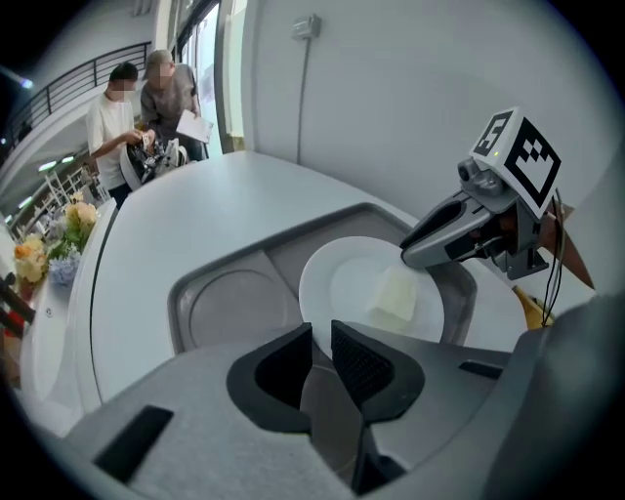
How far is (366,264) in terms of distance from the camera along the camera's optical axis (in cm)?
15.4

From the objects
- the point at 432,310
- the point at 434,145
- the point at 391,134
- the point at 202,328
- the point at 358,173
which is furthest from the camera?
the point at 358,173

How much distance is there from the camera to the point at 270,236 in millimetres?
169

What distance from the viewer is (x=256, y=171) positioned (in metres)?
0.40

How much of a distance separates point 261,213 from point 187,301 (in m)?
0.18

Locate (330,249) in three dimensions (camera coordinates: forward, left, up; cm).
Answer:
(15.5, -1.5, 0.0)

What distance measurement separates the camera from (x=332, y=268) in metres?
0.15

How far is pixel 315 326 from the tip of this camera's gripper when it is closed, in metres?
0.02

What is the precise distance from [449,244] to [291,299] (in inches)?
6.25

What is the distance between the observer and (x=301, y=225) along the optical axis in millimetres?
190

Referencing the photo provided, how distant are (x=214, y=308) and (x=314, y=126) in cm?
56.4

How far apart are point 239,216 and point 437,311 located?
12.43 inches

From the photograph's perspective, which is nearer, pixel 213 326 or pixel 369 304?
pixel 213 326

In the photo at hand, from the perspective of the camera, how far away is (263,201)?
277 mm

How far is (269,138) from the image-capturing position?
0.54 metres

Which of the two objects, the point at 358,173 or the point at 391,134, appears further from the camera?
the point at 358,173

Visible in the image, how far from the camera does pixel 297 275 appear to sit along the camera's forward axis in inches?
6.04

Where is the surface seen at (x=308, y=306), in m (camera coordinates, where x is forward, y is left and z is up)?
(0.129, 0.008, -0.052)

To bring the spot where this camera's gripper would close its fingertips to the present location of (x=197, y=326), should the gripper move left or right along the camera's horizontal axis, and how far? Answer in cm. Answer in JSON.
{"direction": "left", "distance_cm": 11.3}

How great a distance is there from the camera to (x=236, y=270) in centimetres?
14.3

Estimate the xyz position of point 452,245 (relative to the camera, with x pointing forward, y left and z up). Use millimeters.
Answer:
(110, -128, 4)

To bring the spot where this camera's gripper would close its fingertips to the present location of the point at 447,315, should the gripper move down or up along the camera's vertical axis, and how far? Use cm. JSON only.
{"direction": "down", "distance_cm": 2.4}

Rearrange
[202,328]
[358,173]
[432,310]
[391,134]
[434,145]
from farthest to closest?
[358,173] → [391,134] → [434,145] → [432,310] → [202,328]

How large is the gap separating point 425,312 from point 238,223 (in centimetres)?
28.5

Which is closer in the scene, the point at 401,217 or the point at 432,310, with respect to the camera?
the point at 432,310

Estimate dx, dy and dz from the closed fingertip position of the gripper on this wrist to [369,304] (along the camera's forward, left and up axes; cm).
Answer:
(2.4, -4.4, 0.0)

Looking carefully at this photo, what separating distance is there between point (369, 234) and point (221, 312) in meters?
0.21
